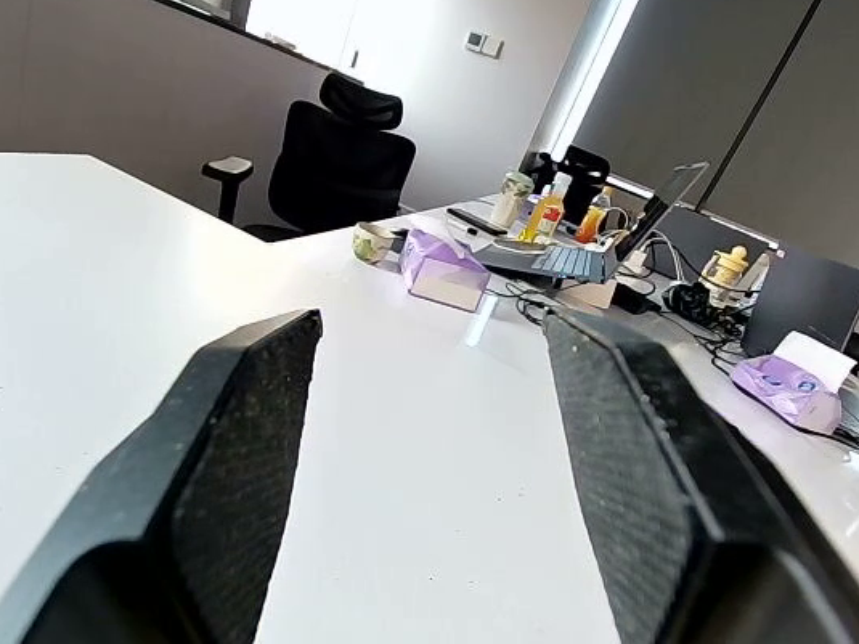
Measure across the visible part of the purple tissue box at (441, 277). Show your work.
True size ~ 7.3 cm
Edges: (433, 299), (453, 245)
Size in pixels = sqrt((453 - 433)**2 + (299 - 245)**2) = 58 px
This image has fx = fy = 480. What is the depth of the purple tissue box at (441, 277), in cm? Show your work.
Depth = focal length * true size / size in pixels = 480 * 7.3 / 58 = 60.4 cm
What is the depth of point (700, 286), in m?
1.08
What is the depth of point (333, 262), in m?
0.61
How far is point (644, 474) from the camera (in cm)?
6.0
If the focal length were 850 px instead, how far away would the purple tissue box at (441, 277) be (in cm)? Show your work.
Depth = focal length * true size / size in pixels = 850 * 7.3 / 58 = 107.0 cm
